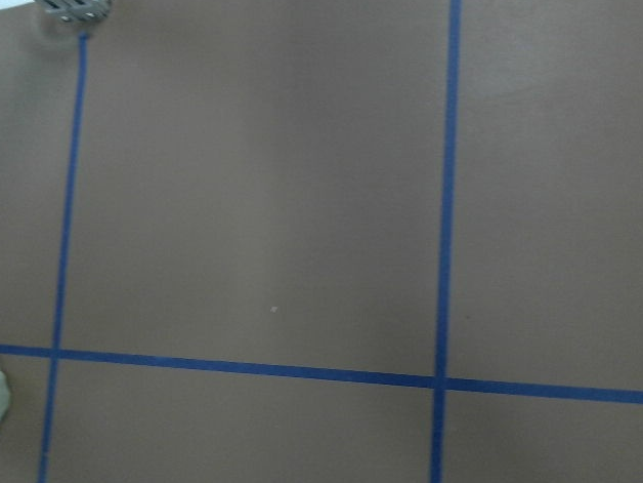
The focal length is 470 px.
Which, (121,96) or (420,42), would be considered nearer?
(420,42)

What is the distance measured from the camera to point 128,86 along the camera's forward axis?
0.504 m

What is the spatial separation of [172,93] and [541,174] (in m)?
0.367

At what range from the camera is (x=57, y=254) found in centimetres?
50.4

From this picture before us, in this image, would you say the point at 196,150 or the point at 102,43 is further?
the point at 102,43

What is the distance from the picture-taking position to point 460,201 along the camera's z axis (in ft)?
1.367

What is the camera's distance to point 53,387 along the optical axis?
491 mm

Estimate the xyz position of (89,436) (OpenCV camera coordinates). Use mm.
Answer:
(-234, 196, 475)

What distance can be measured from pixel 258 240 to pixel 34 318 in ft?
0.866

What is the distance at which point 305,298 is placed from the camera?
44.0cm

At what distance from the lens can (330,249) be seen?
439mm

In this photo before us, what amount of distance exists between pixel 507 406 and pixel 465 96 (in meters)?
0.270

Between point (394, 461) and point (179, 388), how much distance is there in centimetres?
21.2

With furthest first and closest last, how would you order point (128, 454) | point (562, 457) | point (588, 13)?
1. point (128, 454)
2. point (588, 13)
3. point (562, 457)

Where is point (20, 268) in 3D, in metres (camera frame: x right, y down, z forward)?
(-0.328, 0.029, 0.513)

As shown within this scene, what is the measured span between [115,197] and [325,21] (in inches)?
11.01

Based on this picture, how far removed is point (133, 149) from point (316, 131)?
0.198 metres

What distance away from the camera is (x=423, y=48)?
436 mm

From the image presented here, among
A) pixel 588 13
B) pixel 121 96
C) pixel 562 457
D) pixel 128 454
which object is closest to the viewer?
pixel 562 457

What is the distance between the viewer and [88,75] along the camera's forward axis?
517 millimetres

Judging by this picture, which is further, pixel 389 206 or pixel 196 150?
pixel 196 150

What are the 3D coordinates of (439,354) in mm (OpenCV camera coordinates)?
(102, 97, 409)

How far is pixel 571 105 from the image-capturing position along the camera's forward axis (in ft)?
1.322
